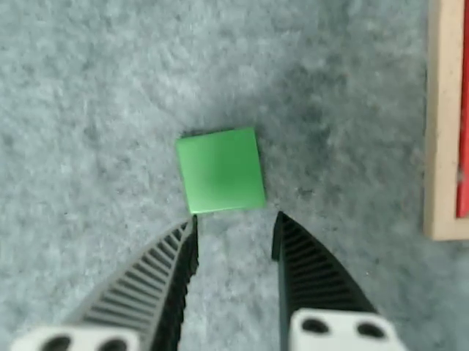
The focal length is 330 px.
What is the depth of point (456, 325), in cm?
16.0
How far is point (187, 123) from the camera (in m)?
0.151
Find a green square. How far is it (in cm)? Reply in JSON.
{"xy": [222, 169], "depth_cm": 14.4}
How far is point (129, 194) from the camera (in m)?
0.158
